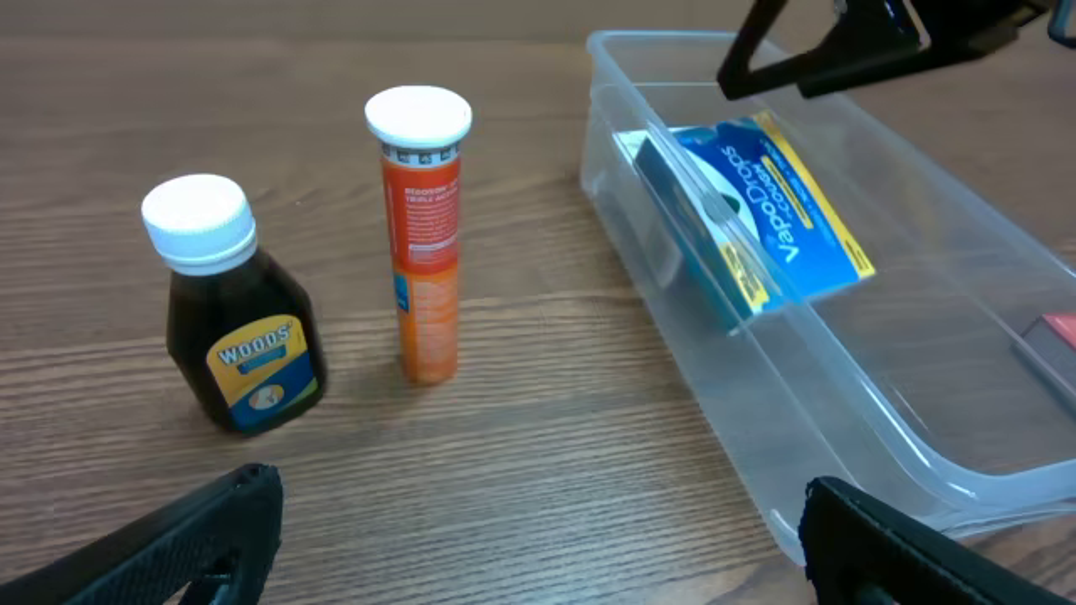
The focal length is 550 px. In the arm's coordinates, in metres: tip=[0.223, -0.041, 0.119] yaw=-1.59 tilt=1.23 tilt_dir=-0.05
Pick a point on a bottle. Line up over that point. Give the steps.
Bottle: at (244, 345)
Spot straight below the gripper: below the image
Offset right in the image ≈ -0.101 m
Offset up in the image ≈ 0.085 m
Image right, in the arm's axes = (cos(yaw), sin(yaw)) = (cos(-1.59), sin(-1.59)) = (-0.019, -1.000)
Image up, in the arm's axes = (-sin(yaw), cos(yaw)) = (1.000, -0.019)
Move = offset right × image right + offset up × image up = -0.101 × (-0.019, -1.000) + 0.085 × (1.000, -0.019) = (0.087, 0.099) m
Target = tip + move = (0.223, -0.041) + (0.087, 0.099) = (0.310, 0.058) m
Distance to move = √(0.087² + 0.099²) = 0.132 m
Lined up already (within 0.02 m)? 0.132 ≥ 0.02, so no
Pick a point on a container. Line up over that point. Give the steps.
Container: at (794, 384)
Spot straight below the gripper: below the image
Offset right in the image ≈ 0.102 m
Offset up in the image ≈ 0.079 m
Image right, in the arm's axes = (cos(yaw), sin(yaw)) = (cos(-1.59), sin(-1.59)) = (-0.019, -1.000)
Image up, in the arm's axes = (-sin(yaw), cos(yaw)) = (1.000, -0.019)
Move = offset right × image right + offset up × image up = 0.102 × (-0.019, -1.000) + 0.079 × (1.000, -0.019) = (0.077, -0.104) m
Target = tip + move = (0.223, -0.041) + (0.077, -0.104) = (0.300, -0.145) m
Distance to move = √(0.077² + (-0.104)²) = 0.129 m
Lined up already (within 0.02 m)? 0.129 ≥ 0.02, so no
